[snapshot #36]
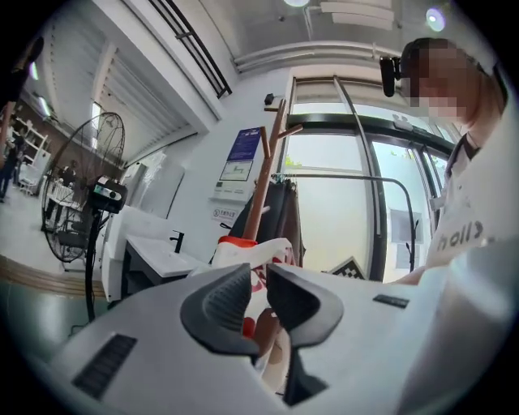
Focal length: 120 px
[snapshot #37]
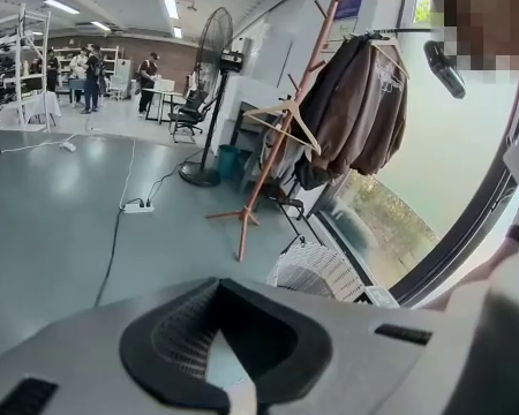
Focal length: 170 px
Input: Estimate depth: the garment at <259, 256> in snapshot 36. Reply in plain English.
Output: It's roughly 8.4 in from the lens.
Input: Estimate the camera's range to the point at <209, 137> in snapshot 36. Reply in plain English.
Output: Estimated at 58.4 in.
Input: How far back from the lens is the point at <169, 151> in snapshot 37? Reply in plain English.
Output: Close to 69.8 in.
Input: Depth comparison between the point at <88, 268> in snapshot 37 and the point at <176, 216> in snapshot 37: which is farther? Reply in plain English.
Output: The point at <176, 216> in snapshot 37 is further away.
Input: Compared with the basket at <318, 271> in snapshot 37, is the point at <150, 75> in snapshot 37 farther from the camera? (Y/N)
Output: Y.
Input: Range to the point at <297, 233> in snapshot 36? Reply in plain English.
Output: 19.0 in or so.
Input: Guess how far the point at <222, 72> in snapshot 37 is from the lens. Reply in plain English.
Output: 42.2 in from the camera.
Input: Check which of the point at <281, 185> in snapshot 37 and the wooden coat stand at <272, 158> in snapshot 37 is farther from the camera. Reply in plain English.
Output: The point at <281, 185> in snapshot 37 is further away.
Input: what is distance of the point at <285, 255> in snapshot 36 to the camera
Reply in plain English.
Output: Maybe 9.1 in.
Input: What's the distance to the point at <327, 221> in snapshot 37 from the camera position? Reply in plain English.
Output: Looks like 60.8 in.
